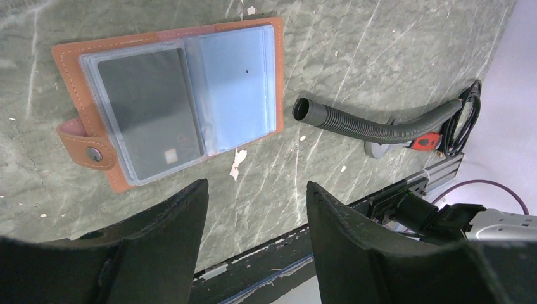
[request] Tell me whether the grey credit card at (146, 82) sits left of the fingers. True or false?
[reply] True.
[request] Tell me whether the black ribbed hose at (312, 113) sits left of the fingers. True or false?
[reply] False.
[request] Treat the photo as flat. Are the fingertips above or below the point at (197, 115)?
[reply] Below.
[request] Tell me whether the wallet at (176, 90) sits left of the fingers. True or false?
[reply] True.
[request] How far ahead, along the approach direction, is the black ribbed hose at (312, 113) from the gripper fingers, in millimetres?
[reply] 118 millimetres.
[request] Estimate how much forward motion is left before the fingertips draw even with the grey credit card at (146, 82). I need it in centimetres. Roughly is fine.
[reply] 7 centimetres.
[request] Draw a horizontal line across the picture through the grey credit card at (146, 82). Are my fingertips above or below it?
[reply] Below.
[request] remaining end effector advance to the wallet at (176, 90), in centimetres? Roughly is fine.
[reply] 7 centimetres.
